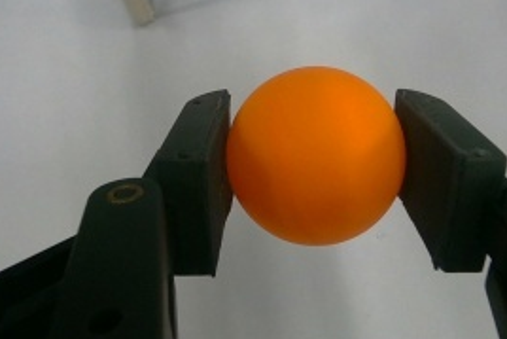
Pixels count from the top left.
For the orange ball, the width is 3.9 cm.
